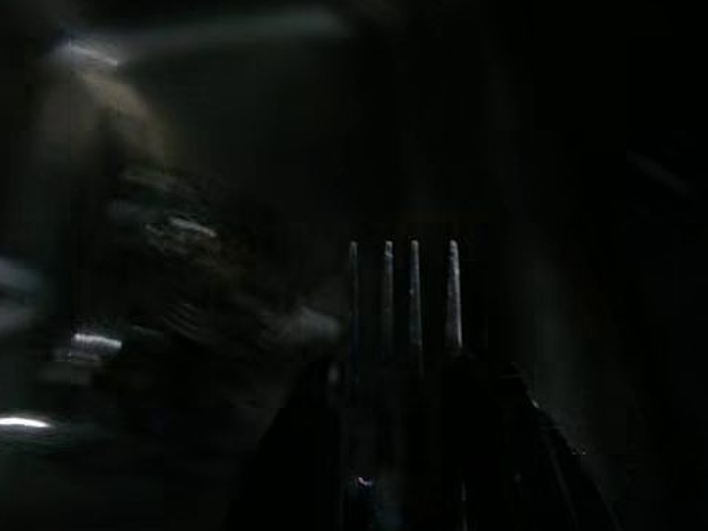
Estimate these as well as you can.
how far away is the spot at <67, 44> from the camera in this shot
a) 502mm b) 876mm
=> a
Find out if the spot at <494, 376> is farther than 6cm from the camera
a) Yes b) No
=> a
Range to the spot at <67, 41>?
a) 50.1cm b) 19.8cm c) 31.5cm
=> a
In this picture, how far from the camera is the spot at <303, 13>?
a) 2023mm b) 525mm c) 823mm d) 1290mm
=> b
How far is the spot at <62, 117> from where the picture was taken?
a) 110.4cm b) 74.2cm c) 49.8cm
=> c
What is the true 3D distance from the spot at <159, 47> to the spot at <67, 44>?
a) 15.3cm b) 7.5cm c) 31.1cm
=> b
